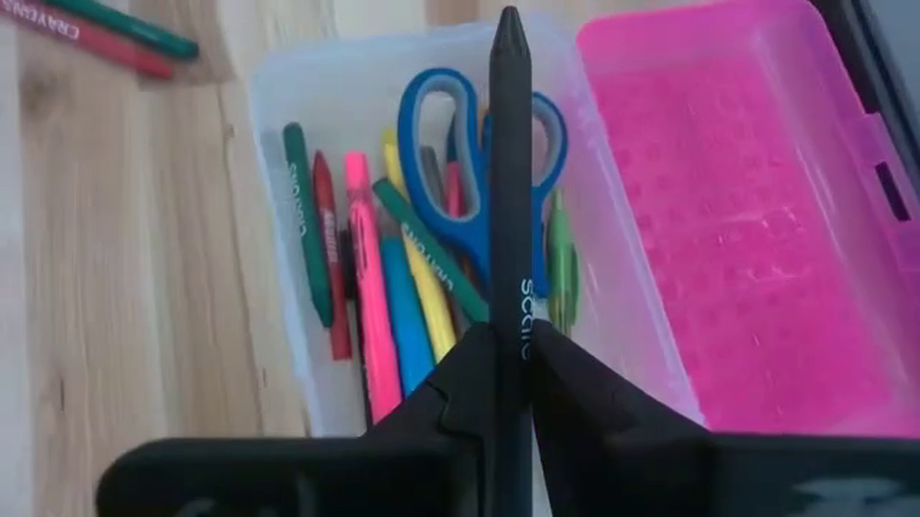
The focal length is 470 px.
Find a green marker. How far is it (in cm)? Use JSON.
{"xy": [295, 145], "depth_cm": 19.0}
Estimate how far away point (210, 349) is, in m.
0.181
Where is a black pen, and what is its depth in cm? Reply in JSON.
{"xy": [509, 59], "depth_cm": 10.3}
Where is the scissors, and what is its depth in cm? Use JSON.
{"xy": [462, 230], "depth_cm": 18.0}
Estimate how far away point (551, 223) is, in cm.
19.9
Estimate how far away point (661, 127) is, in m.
0.233
